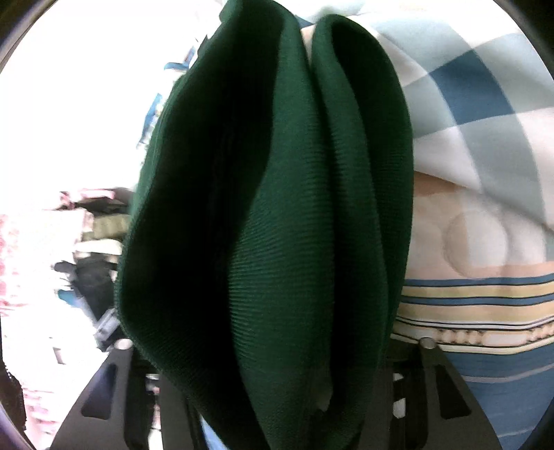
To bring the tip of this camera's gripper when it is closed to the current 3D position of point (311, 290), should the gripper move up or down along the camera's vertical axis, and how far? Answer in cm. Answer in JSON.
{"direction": "up", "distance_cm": 2.5}

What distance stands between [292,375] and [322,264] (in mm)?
28

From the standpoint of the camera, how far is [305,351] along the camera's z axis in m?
0.044

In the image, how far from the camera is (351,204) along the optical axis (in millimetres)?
46

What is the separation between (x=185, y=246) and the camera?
0.060 m

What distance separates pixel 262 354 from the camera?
0.048 meters

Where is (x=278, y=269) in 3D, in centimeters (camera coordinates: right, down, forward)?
(0.0, 0.7, 4.7)

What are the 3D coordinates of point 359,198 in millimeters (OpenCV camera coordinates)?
(17, -9, 46)

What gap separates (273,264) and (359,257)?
0.063 ft

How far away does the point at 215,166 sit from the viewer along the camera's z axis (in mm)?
66

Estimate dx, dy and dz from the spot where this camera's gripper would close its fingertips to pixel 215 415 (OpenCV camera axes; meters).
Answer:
(-0.022, 0.020, -0.079)

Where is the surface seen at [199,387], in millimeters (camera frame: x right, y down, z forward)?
(-23, 43, 49)

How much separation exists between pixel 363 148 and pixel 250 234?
0.034 meters

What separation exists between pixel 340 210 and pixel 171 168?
1.89 inches

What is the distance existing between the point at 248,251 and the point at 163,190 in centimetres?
3.0

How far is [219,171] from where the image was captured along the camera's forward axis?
0.066m

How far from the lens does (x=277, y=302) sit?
47 millimetres

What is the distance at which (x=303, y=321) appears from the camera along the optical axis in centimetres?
4.5

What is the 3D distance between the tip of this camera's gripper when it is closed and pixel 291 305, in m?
0.087

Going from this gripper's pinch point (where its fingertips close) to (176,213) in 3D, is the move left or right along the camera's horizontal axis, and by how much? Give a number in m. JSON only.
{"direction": "left", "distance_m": 0.031}

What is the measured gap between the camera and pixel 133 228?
48 millimetres
